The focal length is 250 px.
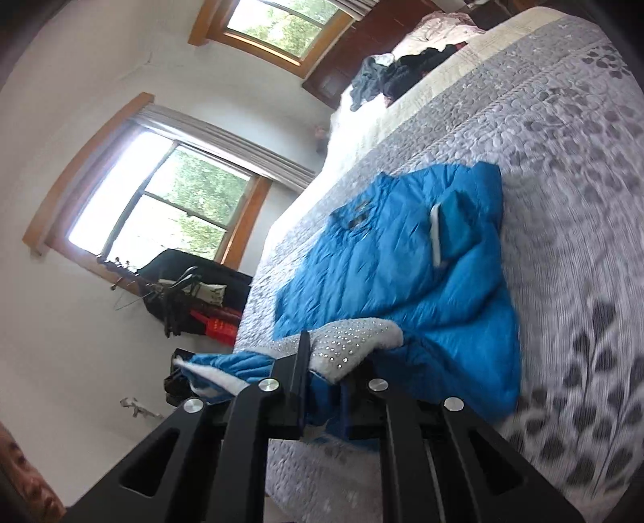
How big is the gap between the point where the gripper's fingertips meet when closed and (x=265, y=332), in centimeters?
59.6

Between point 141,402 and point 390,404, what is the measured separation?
1830 millimetres

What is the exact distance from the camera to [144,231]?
1.642 meters

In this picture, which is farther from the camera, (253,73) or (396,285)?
(253,73)

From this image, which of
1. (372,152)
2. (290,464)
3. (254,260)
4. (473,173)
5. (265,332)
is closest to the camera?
(473,173)

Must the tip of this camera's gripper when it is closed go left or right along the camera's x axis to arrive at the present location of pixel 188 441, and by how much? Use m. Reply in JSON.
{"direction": "left", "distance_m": 0.039}

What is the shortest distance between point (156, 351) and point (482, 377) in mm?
1787

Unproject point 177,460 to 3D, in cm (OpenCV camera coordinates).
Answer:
(-3.9, 5.0, 4.3)

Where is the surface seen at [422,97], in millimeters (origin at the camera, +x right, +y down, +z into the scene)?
(234, -414, 430)

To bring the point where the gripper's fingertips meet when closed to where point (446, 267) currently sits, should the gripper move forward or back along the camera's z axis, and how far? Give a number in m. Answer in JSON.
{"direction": "forward", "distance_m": 0.092}

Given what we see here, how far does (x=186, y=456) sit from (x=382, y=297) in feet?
0.829

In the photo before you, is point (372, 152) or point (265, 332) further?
point (265, 332)

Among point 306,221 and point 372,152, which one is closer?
point 372,152

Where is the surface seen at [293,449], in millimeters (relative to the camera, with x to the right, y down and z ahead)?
(-51, 309, 354)

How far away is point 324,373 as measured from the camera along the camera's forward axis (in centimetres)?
8.9

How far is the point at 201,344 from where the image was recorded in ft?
5.082

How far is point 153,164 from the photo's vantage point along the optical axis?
178.5 centimetres

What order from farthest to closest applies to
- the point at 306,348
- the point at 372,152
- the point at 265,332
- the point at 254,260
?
1. the point at 254,260
2. the point at 265,332
3. the point at 372,152
4. the point at 306,348

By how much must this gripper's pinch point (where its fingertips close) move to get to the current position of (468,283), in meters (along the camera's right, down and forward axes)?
(0.128, -0.029, 0.062)

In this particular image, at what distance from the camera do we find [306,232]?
2.323ft

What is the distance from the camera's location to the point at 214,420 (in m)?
0.066

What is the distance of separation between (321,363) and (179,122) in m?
2.651

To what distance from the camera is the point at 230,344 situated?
1.454 meters

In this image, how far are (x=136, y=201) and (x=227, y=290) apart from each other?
1256 mm

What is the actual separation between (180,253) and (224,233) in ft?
2.225

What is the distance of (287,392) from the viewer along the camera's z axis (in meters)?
0.079

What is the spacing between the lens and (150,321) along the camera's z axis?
1.385 meters
